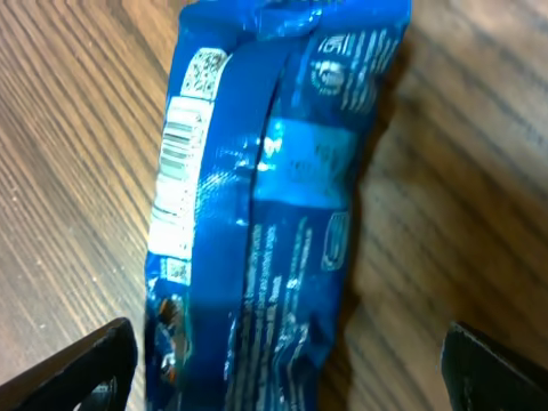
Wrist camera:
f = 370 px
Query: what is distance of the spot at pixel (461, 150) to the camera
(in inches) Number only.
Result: 3.5
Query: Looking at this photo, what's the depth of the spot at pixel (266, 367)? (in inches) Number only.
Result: 3.3
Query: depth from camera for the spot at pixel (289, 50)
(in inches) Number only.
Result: 3.0
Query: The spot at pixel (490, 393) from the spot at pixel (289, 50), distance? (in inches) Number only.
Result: 3.2
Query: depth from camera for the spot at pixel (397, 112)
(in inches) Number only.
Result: 3.6
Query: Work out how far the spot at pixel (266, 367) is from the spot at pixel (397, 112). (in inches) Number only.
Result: 2.7
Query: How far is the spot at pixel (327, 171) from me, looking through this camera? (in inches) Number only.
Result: 3.1
